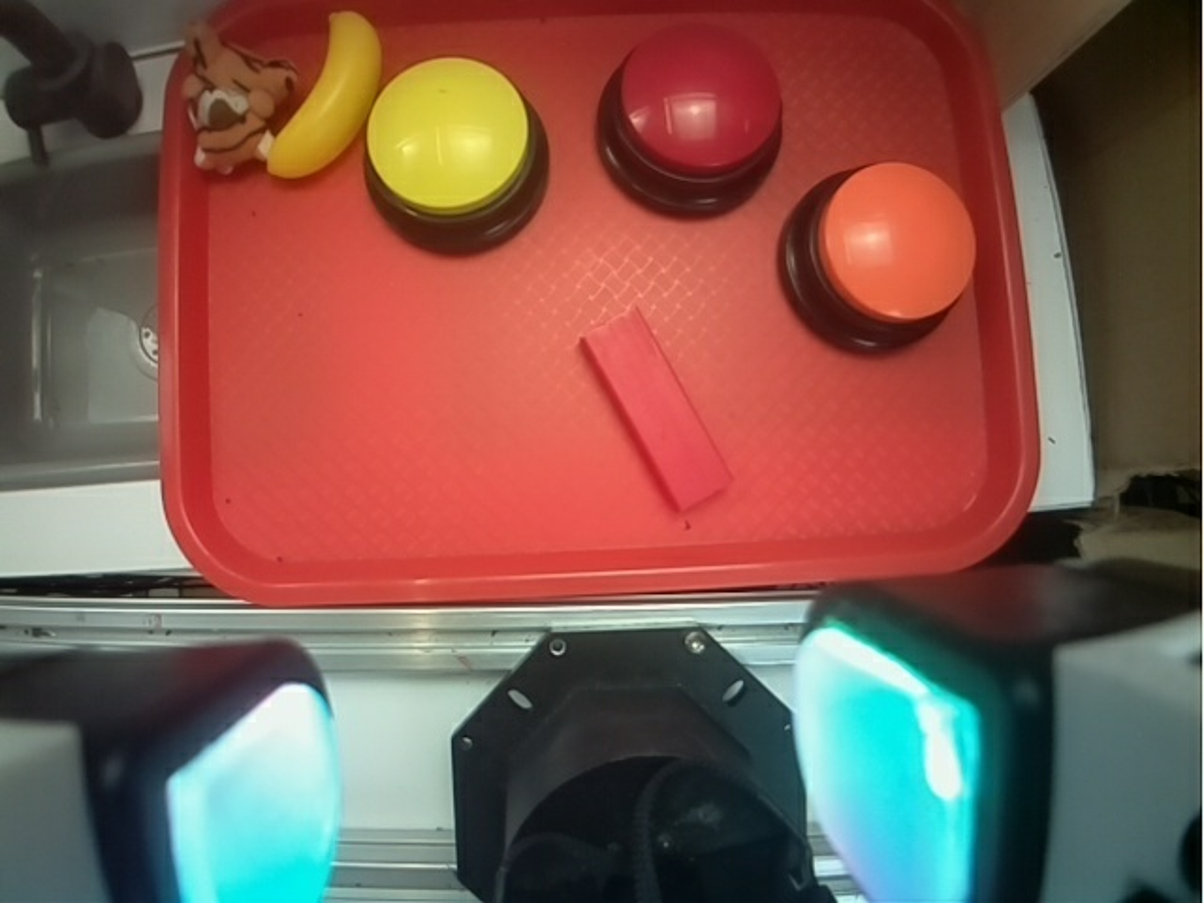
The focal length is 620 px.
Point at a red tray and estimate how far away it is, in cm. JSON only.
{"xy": [563, 546], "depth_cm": 28.8}
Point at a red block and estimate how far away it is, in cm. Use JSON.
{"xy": [655, 411], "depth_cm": 27.7}
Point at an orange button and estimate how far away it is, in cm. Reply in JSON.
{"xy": [887, 253], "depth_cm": 25.8}
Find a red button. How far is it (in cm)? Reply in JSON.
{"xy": [695, 98], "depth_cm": 26.1}
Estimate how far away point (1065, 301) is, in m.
0.294
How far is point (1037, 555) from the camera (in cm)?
29.3
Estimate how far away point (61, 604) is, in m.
0.287
